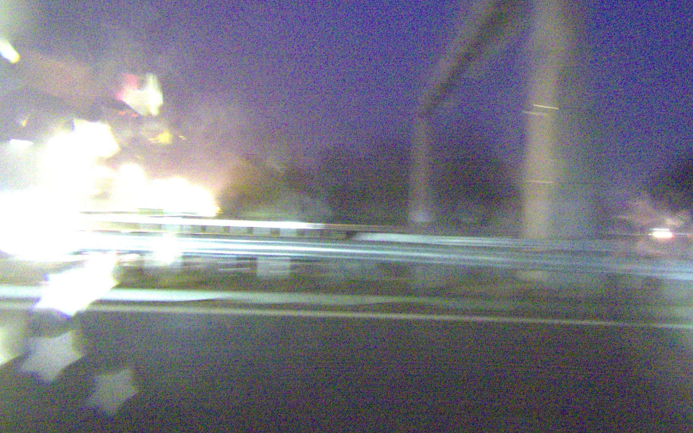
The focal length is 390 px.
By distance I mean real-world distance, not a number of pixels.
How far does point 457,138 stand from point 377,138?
9756 millimetres

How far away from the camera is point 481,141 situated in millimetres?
28974

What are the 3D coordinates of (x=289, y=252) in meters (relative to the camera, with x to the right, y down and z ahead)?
(-0.98, 0.58, 6.66)

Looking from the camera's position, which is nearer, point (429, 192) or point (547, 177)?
point (547, 177)

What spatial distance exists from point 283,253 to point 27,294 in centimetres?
387

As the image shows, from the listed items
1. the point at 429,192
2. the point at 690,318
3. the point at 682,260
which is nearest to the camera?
the point at 690,318

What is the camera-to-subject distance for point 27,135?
16.2 metres

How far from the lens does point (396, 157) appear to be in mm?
35165

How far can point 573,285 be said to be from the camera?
6633 millimetres

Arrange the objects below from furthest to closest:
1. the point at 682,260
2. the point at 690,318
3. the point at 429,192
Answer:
the point at 429,192
the point at 682,260
the point at 690,318

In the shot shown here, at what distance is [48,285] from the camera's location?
247 inches

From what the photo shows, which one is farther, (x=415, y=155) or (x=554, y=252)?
(x=415, y=155)

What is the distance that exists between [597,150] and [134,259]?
26.4 feet

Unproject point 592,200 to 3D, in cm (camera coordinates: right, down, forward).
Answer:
(424, -26, 664)

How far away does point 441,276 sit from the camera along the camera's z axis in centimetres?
799

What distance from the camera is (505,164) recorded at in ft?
110

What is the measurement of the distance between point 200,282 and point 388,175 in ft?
97.6

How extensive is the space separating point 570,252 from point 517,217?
1068 inches

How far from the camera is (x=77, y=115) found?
23.6m

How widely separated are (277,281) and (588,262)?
5.14 metres

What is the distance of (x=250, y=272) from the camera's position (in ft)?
24.8

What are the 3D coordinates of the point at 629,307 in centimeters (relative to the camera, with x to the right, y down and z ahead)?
(435, 135, 591)

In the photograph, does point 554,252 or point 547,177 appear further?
point 547,177
